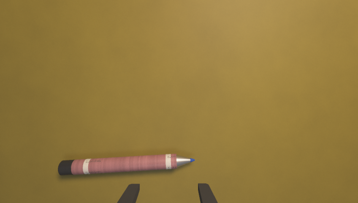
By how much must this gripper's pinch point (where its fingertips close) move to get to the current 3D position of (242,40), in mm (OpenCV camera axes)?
(70, -107, 89)

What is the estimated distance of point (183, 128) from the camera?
0.199m

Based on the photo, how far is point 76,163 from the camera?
0.616 ft

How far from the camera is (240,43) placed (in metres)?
0.195

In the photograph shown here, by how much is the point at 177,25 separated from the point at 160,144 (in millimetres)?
121

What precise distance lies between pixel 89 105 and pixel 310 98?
22.6cm

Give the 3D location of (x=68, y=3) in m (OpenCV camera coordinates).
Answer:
(-0.109, -0.096, 0.191)

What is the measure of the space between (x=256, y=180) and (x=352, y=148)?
10.6 cm

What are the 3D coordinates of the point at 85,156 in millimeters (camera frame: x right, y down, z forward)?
(-96, 56, 200)

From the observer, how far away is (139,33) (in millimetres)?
193

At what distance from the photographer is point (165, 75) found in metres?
0.196

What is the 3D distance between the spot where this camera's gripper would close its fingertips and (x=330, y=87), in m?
0.196

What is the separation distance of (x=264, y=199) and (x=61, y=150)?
21.8cm

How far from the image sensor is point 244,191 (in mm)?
204

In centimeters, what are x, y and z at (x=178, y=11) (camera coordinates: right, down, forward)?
(0.0, -8.9, 19.2)

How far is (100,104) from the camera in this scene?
7.75 inches

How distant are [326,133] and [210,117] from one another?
12.3 cm

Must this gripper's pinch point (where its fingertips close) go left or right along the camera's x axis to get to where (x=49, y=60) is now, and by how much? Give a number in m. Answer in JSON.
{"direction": "left", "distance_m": 0.123}

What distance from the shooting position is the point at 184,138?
20.0 cm

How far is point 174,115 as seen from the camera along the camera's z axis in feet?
0.651

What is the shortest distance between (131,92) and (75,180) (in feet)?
0.358
